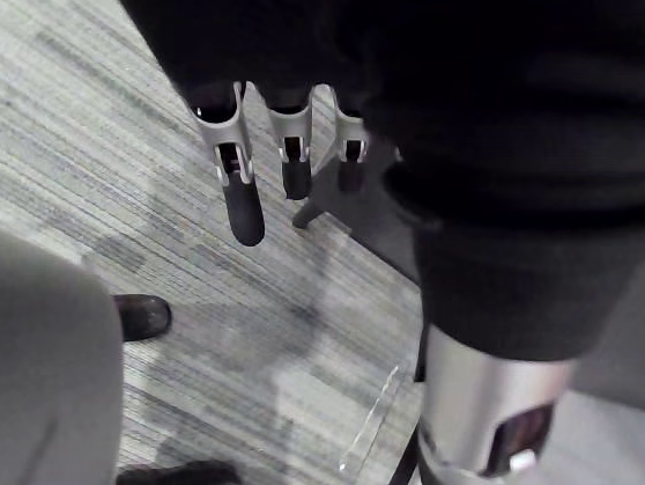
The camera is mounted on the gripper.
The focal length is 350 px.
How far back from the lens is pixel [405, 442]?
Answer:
It's 63.4 centimetres away.
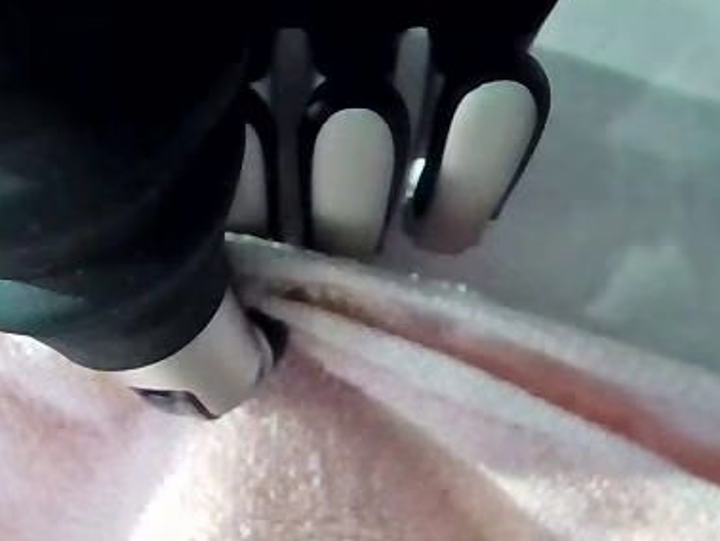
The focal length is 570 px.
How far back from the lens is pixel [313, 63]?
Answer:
It's 8.4 centimetres away.
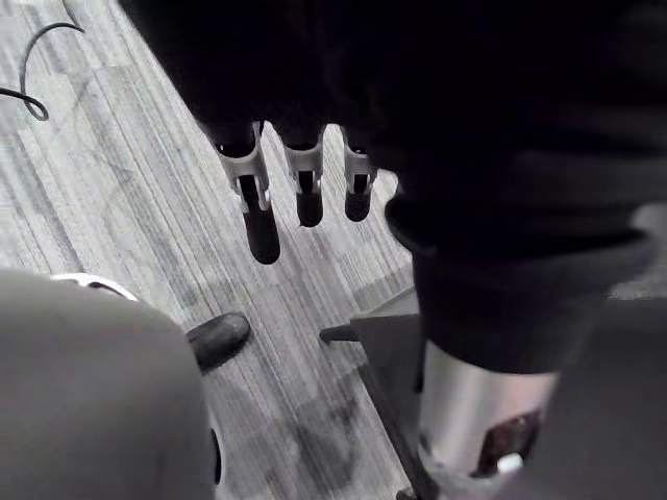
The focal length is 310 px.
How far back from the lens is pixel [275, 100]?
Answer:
It's 7.8 centimetres away.
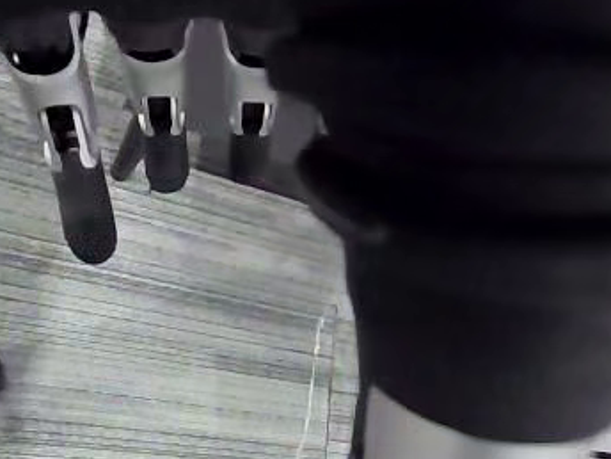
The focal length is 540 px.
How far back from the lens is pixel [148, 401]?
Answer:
It's 54.0 centimetres away.
